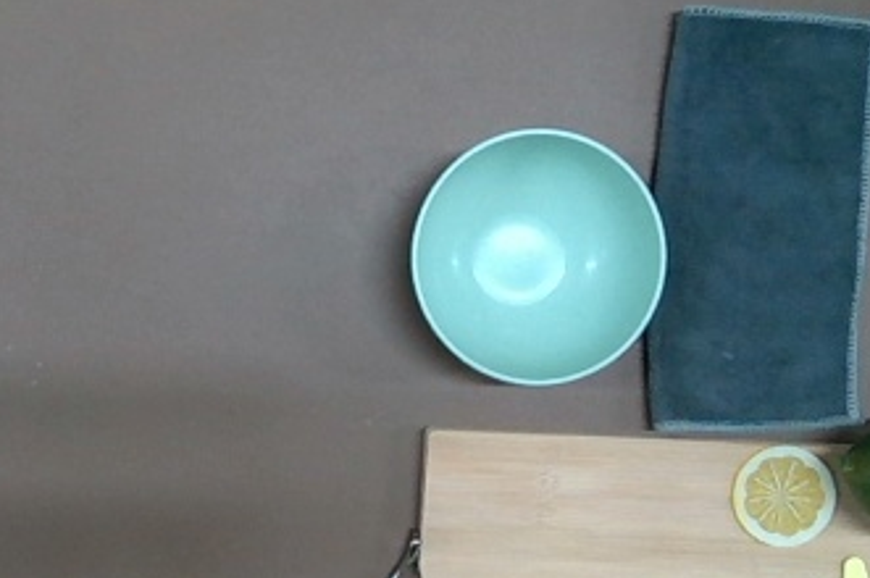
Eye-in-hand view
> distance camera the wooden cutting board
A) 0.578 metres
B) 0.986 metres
A
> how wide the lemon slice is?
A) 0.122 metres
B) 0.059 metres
B
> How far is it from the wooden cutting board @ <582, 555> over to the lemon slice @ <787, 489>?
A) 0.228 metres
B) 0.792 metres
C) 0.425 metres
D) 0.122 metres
D
